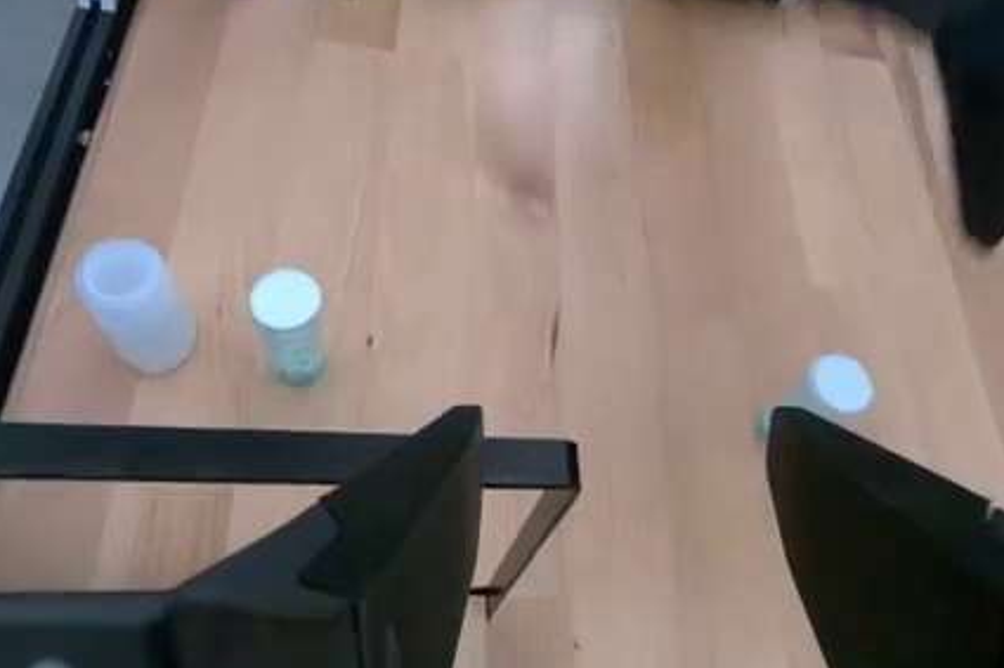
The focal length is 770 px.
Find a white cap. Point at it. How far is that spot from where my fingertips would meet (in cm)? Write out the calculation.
Where the fingertips would meet: pixel (627, 449), depth ≈ 10.9 cm
White cap: pixel (284, 293), depth ≈ 29.7 cm
Ahead = object depth − fingertip depth = 29.7 − 10.9 = 18.8 cm
Right of the fingertips ≈ -11.5 cm
Down from the fingertips ≈ -2.8 cm
Distance = √(ahead² + right² + down²) = √(18.8² + (-11.5)² + (-2.8)²) = 22.2 cm
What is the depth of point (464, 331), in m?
0.373
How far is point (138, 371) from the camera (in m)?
0.335
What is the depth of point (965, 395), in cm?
41.1
